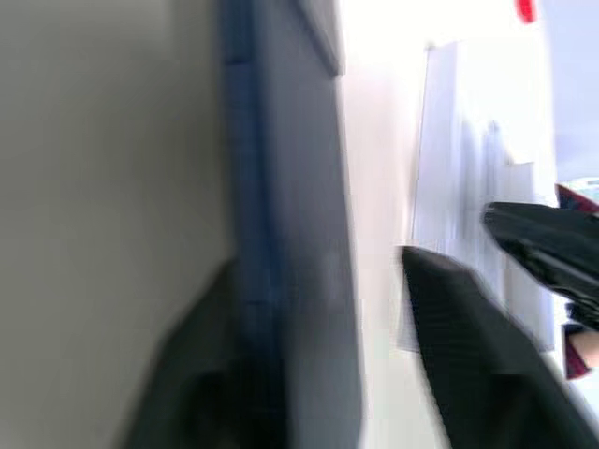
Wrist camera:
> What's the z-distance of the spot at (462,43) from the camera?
22.3 centimeters
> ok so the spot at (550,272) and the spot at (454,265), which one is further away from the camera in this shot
the spot at (550,272)
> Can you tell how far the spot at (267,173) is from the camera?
7.0 centimeters
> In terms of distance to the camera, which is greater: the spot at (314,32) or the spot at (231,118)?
the spot at (314,32)
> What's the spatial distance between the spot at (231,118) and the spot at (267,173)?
1.3 centimeters
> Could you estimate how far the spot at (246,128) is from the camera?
7.1 centimeters
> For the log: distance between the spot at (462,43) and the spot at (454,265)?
19.7 centimeters
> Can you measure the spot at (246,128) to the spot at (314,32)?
6.3 centimeters
